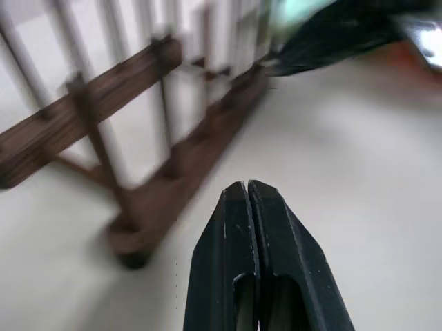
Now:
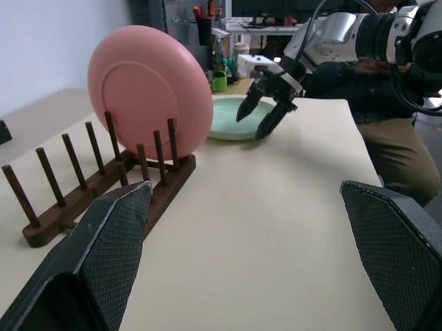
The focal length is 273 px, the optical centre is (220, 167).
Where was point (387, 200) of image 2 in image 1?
on the gripper
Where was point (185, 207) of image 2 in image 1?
[258, 154]
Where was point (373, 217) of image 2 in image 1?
on the gripper
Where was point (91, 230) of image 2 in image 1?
on the gripper
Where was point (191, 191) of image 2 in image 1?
[267, 126]
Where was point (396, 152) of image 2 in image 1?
out of view
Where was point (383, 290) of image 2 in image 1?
on the gripper
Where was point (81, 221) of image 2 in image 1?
on the gripper
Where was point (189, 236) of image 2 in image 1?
hidden
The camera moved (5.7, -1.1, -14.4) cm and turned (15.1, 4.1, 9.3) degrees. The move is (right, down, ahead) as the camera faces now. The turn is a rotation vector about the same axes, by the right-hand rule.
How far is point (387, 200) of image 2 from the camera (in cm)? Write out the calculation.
In image 1: it moves with the camera, so can't triangulate
Depth ≈ 7.5 cm
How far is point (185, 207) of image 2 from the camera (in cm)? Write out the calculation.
In image 1: (258, 154)
Lens distortion: small
With the camera's turn undone = (258, 154) rotated by (-15.1, -4.1, -9.3) degrees = (242, 222)
Parallax in x = 242 - 185 = 57 px
Pixels from centre = 242 - 220 = 22 px
Depth = (focal length · move right - pixels from centre · move ahead) / parallax = (273 · 5.7 - 22 · (-14.4)) / 57 = (1556.1 - (-316.8)) / 57 = 1872.9 / 57 = 32.9 cm
